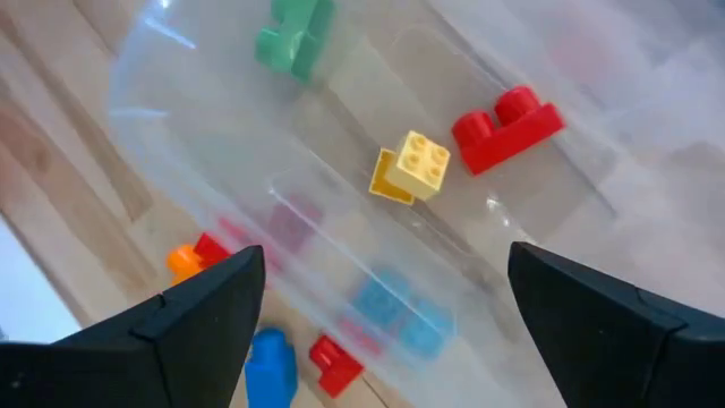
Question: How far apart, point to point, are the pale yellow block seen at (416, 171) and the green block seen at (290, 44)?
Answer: 12.4 centimetres

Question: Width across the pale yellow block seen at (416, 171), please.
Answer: 3.1 centimetres

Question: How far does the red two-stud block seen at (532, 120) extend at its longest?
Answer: 6.0 centimetres

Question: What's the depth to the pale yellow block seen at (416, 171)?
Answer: 23.1 centimetres

